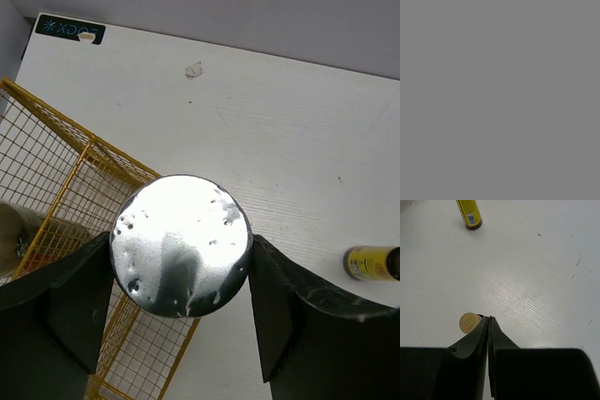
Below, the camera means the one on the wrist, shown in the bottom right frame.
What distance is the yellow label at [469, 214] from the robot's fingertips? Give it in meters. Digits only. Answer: 0.305
